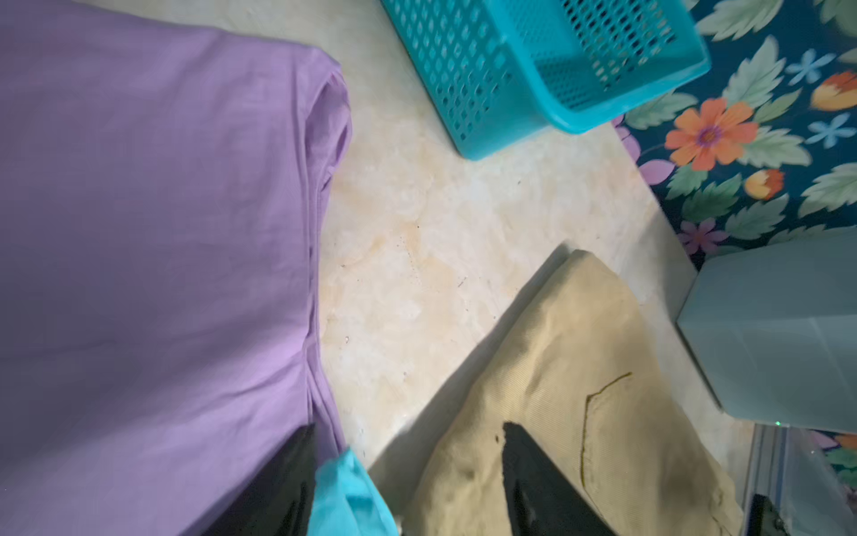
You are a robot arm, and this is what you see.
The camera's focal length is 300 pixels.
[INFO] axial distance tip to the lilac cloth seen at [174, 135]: 0.112 m.
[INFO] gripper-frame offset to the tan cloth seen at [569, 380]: Right: 0.128 m / down: 0.107 m / forward: 0.123 m.
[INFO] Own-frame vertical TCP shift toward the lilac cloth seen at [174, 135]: Up.
